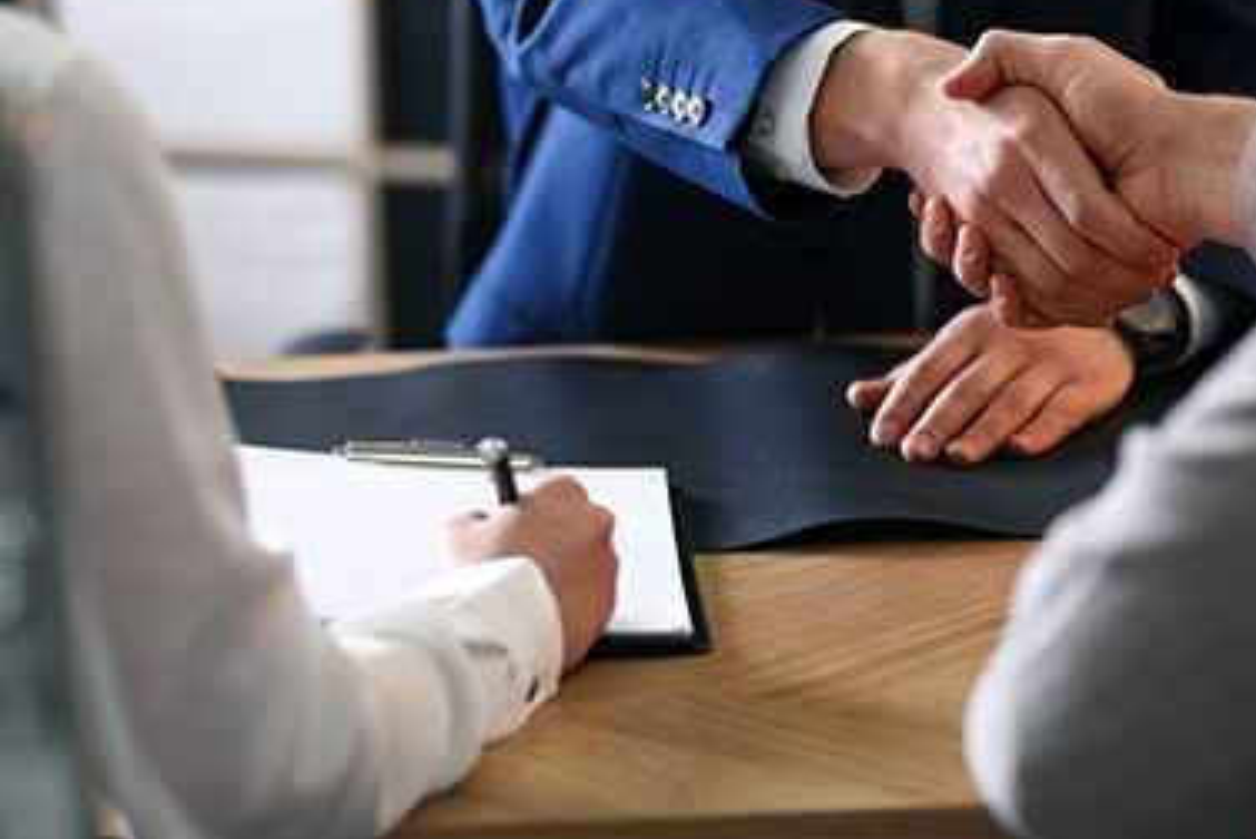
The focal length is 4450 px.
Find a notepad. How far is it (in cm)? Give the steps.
Pixel: (405, 533)
Edges: (248, 506), (686, 569)
Span in the image = √((686 - 248)² + (569 - 506)²) = 443 px
Physical span ≈ 20.9 cm
Depth = focal length · physical span / span in the image = 4450 · 20.9 / 443 = 209.9 cm
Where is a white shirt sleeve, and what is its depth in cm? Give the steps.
Pixel: (452, 646)
Edges: (379, 830), (532, 566)
Span in the image = √((532 - 379)² + (830 - 566)²) = 305 px
Physical span ≈ 12.9 cm
Depth = focal length · physical span / span in the image = 4450 · 12.9 / 305 = 188.2 cm
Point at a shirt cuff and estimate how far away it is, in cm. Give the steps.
Pixel: (496, 636)
Edges: (452, 569), (542, 703)
Span in the image = √((542 - 452)² + (703 - 569)²) = 161 px
Physical span ≈ 7.0 cm
Depth = focal length · physical span / span in the image = 4450 · 7.0 / 161 = 193.5 cm
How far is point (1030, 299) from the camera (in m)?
2.42
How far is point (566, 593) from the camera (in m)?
1.97
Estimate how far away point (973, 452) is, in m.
2.26
